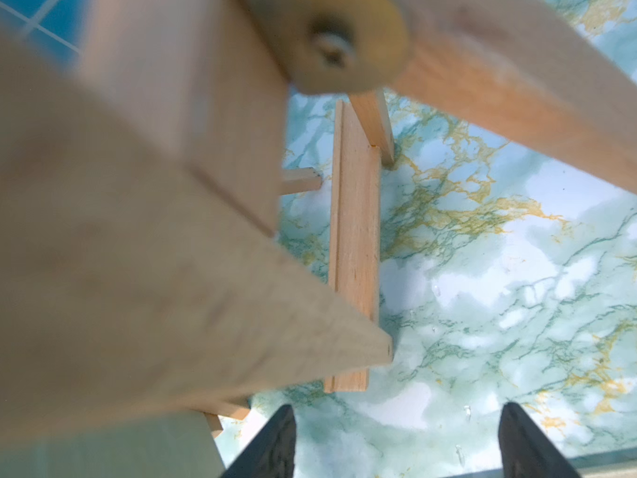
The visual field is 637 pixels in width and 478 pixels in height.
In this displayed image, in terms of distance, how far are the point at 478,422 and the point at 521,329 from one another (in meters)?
0.064

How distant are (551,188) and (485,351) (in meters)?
0.110

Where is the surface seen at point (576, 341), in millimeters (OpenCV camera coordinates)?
(152, 57, 158)

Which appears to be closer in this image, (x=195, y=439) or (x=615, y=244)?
(x=615, y=244)

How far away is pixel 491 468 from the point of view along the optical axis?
0.587 feet

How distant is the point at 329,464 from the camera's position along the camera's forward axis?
0.253 meters

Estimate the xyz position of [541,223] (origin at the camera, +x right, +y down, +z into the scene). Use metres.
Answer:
(0.145, -0.010, 0.180)

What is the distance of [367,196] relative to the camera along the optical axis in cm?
21.3

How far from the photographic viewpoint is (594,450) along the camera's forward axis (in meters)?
0.146

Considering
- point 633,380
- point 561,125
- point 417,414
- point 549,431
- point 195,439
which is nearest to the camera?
point 561,125

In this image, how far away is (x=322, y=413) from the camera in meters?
0.266

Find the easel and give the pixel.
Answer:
(579, 112)

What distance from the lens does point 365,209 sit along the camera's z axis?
8.33 inches

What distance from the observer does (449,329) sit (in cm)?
20.9

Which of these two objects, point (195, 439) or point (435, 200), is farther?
point (195, 439)

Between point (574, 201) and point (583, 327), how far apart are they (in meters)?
0.073

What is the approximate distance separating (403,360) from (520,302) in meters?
0.093

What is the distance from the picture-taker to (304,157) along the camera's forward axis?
33.1cm
